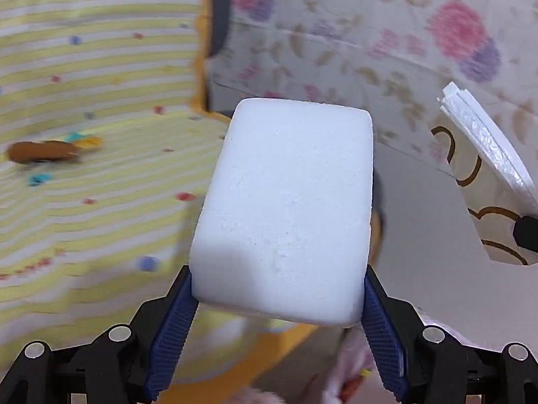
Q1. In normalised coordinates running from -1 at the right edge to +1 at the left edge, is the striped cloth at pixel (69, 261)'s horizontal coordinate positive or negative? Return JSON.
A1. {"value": "positive"}

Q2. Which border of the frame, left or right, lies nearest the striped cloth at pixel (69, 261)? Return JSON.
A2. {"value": "left"}

